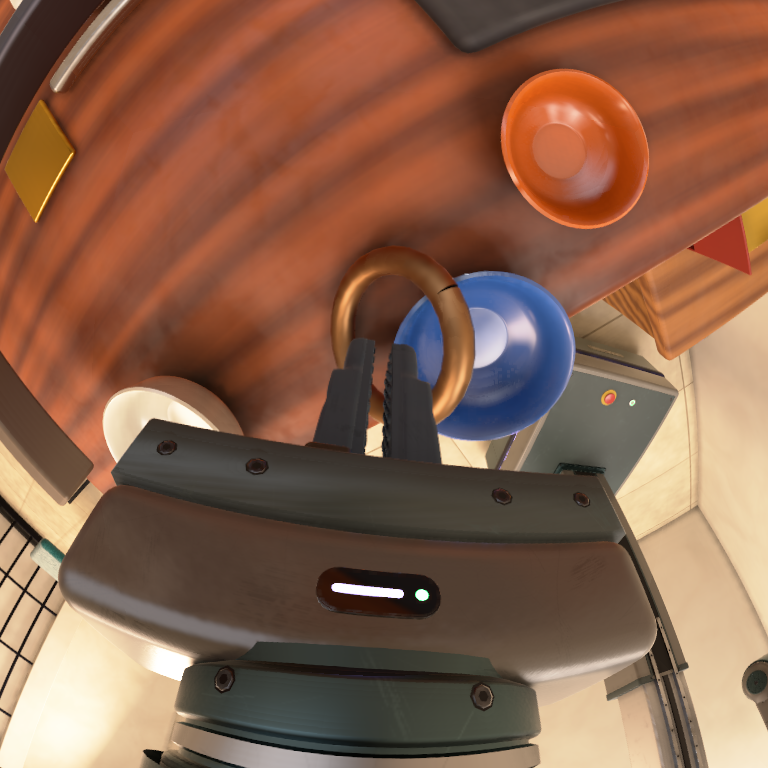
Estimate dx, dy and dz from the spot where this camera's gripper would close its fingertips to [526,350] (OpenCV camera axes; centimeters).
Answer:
(9.6, -1.2, 7.1)

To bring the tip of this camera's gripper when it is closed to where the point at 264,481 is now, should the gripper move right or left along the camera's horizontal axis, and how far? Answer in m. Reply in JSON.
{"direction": "left", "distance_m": 0.021}

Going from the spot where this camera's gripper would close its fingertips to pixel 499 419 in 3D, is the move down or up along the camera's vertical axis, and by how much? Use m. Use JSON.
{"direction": "down", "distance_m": 0.034}

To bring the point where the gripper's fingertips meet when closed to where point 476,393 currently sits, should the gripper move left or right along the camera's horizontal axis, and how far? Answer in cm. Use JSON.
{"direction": "right", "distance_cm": 6.5}

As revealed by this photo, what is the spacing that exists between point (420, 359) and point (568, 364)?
94 mm

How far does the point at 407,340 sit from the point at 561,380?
0.322 feet

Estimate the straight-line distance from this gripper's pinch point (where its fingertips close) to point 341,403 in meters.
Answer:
0.053

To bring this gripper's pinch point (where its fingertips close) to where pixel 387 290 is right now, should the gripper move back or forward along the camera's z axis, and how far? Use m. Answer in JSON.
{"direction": "forward", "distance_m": 0.069}

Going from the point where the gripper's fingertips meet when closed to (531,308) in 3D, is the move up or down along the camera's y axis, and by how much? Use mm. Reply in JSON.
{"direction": "up", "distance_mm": 37}

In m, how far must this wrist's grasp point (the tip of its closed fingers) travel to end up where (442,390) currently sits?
0.037

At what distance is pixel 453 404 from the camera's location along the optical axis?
183 mm

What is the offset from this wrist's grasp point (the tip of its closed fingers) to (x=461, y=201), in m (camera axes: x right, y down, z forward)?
(0.048, -0.099, 0.037)

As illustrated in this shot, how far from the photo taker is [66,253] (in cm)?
21.8

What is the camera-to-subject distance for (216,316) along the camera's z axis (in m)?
0.246

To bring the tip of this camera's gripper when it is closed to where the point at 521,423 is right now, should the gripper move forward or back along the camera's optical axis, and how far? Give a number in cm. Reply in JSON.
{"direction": "forward", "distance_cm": 6.3}

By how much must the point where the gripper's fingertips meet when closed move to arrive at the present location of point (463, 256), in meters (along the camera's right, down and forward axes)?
(0.051, -0.069, 0.055)

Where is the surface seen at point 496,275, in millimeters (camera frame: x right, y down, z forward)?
(57, -55, 178)

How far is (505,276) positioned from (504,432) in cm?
10.2

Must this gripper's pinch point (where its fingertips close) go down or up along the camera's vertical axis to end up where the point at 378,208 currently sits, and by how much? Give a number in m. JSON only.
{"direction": "up", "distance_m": 0.095}

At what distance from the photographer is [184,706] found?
0.032 metres
